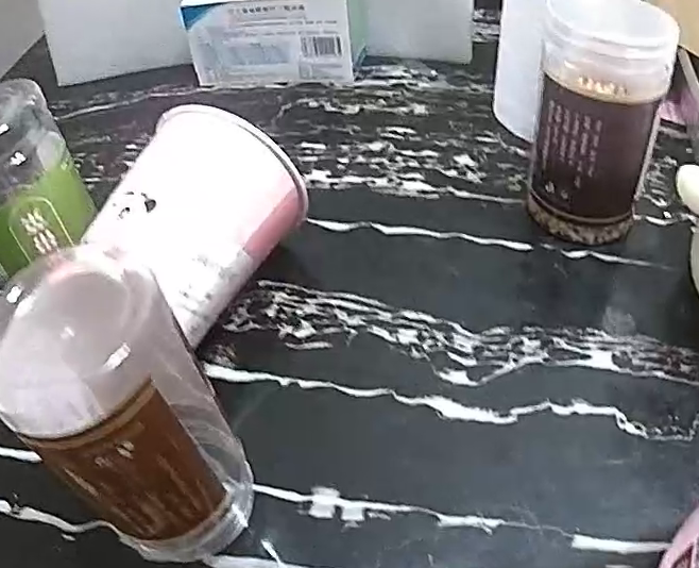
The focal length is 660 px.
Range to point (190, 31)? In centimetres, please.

Close to 44.2 centimetres.

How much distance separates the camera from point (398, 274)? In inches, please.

12.7 inches or so.

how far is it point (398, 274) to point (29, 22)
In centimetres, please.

~68.6 centimetres

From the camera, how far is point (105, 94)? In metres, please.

Around 0.501 metres.

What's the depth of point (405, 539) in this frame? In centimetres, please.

About 23.3 centimetres from the camera.

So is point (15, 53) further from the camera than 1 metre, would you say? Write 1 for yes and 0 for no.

0

